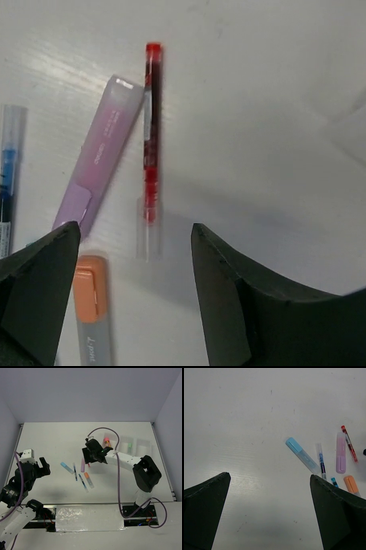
How much space is there between your fingertips and the red pen located at (x=152, y=137)? Report lengths in inches. 2.9 in
